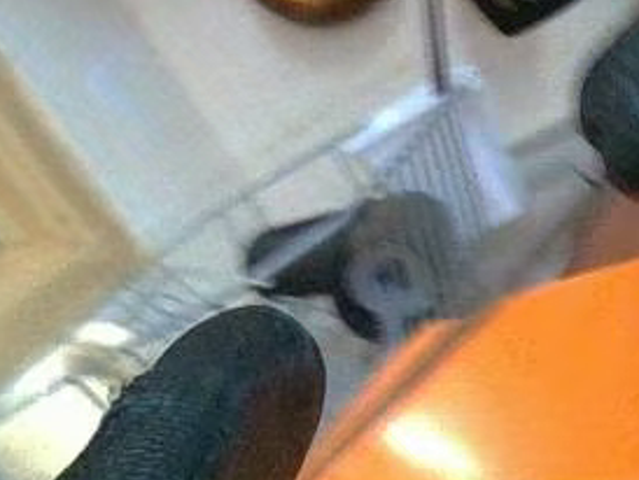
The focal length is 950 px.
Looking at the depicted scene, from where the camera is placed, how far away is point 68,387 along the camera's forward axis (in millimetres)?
522

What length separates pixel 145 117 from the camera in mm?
853

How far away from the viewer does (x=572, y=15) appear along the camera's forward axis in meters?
0.733

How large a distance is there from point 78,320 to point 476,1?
386 mm

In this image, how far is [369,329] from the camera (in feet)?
1.742

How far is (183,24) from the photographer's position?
2.853ft

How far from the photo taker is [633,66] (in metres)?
0.101

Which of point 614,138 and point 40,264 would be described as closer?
point 614,138

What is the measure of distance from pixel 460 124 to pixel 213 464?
549mm

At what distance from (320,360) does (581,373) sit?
24.1cm

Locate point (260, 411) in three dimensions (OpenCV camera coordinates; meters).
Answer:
(-0.005, 0.015, 0.084)

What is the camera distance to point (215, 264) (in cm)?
82.1

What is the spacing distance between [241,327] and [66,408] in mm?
442

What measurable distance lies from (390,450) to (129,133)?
0.552 m

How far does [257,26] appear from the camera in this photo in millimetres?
844

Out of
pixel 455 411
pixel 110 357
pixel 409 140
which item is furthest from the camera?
pixel 409 140

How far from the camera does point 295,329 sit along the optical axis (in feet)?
0.326

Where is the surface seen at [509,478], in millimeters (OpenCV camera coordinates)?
(67, 85, 327)

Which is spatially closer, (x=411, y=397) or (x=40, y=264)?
(x=411, y=397)

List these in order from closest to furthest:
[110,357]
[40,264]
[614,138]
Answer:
[614,138], [110,357], [40,264]

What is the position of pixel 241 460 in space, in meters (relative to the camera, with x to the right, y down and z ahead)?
(-0.006, 0.018, 0.078)

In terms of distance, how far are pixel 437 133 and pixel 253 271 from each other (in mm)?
158

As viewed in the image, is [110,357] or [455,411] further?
[110,357]
